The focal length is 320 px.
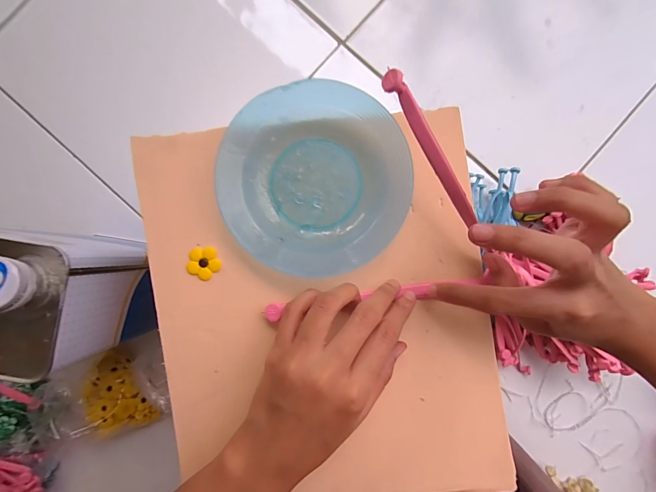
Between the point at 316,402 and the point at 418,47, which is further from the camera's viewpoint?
the point at 418,47

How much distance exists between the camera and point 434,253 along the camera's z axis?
23.8 cm

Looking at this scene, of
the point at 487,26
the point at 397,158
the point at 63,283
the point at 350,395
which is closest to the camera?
the point at 350,395

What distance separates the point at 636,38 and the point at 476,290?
0.564 metres

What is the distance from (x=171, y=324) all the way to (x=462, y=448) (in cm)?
23.0

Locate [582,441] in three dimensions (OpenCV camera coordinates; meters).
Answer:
(0.368, 0.283, 0.468)

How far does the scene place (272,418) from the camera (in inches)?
7.63

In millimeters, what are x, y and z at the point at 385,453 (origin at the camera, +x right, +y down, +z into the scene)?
(42, 153, 238)

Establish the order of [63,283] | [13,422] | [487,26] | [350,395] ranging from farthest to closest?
[487,26]
[13,422]
[63,283]
[350,395]

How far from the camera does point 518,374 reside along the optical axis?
475mm

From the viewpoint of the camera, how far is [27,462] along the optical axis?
40.7 centimetres

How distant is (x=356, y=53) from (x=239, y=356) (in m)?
0.460

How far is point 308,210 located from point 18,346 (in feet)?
0.806

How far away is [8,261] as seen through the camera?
0.223 metres

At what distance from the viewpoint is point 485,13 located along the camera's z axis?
487 millimetres

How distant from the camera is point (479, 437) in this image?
0.759 ft

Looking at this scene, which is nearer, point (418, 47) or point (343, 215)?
point (343, 215)

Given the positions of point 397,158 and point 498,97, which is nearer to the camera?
point 397,158

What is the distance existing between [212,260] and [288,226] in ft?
0.201

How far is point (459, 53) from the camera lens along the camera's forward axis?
1.605 ft

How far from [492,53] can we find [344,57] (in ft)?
0.739

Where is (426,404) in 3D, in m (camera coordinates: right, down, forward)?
(0.072, 0.116, 0.236)

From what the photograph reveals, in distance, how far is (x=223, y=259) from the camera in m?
0.239
